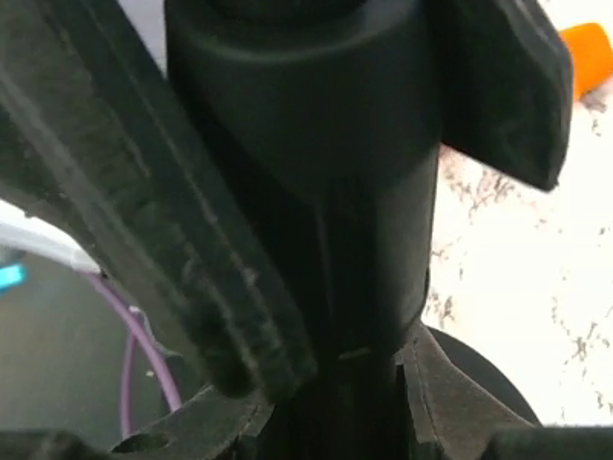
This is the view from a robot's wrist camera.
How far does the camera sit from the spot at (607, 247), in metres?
0.362 metres

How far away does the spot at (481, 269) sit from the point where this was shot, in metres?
0.402 metres

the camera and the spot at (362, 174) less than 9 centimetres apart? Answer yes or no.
yes

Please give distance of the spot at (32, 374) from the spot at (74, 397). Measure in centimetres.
6.6 centimetres

